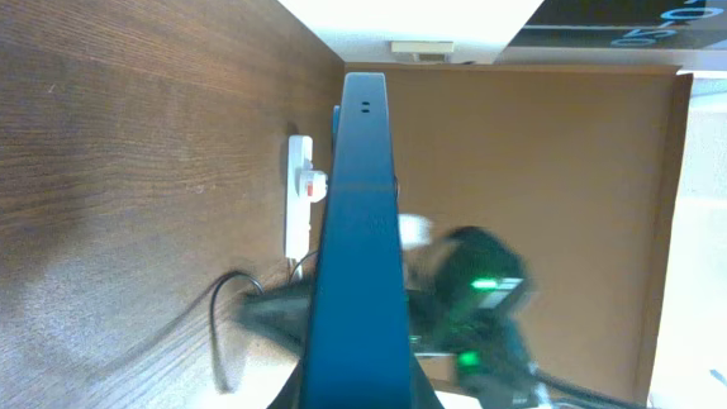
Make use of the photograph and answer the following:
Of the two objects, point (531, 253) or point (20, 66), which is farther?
point (531, 253)

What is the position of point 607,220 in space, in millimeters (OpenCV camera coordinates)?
(570, 38, 948)

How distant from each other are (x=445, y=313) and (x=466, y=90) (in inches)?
30.66

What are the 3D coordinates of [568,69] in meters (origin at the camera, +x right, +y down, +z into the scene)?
(0.481, -0.319, 0.951)

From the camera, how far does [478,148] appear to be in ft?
3.27

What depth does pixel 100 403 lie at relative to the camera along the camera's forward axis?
0.31 metres

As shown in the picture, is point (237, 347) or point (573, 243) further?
point (573, 243)

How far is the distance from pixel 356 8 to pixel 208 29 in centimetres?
28.1

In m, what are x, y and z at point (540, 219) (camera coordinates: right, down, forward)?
(0.424, 0.036, 0.980)

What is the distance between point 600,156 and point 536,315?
41.1 cm

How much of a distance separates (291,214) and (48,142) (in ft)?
1.45

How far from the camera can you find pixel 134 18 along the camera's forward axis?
320mm

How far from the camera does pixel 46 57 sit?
0.25 meters

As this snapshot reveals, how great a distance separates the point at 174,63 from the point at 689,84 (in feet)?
3.47

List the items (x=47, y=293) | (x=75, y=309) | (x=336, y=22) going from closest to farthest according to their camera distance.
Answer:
(x=47, y=293)
(x=75, y=309)
(x=336, y=22)

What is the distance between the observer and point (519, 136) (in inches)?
38.46

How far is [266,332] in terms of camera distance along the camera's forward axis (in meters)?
0.30

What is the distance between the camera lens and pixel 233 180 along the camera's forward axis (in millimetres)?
493

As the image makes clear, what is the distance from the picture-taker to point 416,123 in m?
1.03

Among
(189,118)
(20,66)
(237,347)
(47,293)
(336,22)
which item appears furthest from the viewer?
(336,22)

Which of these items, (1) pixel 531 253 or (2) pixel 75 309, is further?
(1) pixel 531 253

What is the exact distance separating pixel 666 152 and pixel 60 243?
3.630ft

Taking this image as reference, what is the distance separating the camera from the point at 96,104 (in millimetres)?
290
